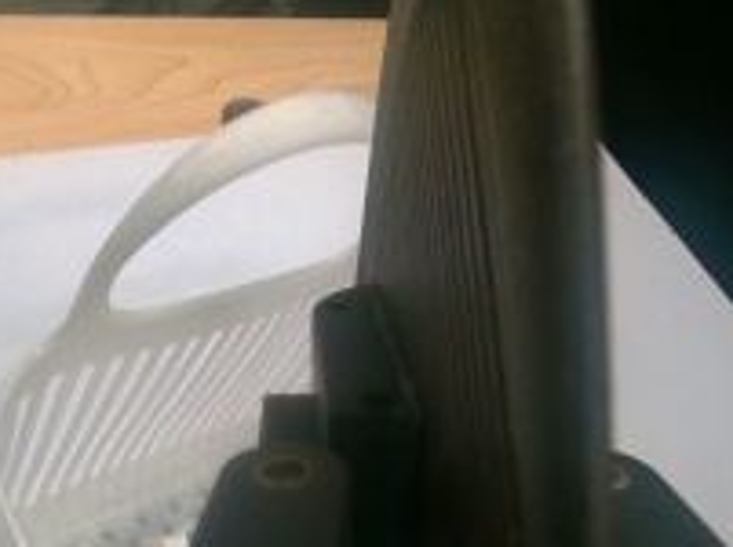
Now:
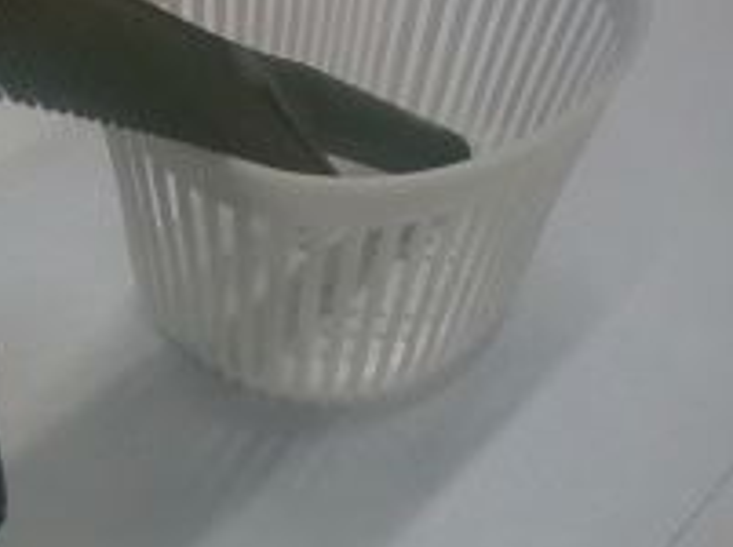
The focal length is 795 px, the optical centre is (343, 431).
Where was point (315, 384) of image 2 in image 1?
out of view
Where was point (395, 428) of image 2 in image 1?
out of view
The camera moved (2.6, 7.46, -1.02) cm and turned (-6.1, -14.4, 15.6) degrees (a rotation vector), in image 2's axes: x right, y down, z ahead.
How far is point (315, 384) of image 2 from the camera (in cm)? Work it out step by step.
Same point in image 1: out of view, so can't triangulate
Depth ≈ 21.3 cm
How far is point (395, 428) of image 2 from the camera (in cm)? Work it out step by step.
Same point in image 1: out of view, so can't triangulate
Depth ≈ 22.8 cm
